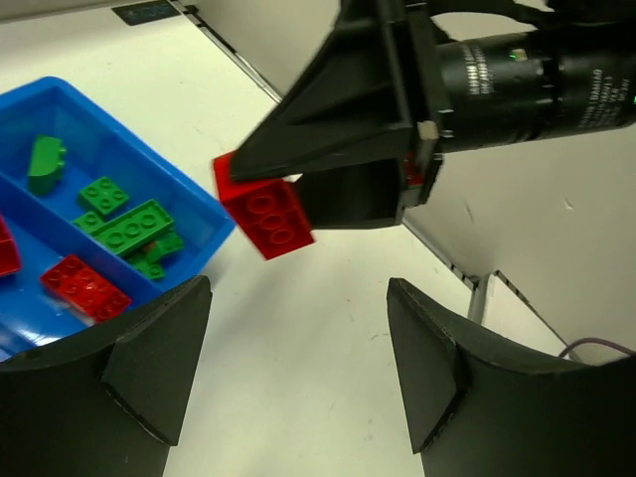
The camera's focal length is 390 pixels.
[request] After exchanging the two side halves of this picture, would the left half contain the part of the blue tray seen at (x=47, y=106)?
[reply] no
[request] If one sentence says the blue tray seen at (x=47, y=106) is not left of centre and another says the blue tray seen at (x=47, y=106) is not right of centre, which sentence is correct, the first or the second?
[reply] the second
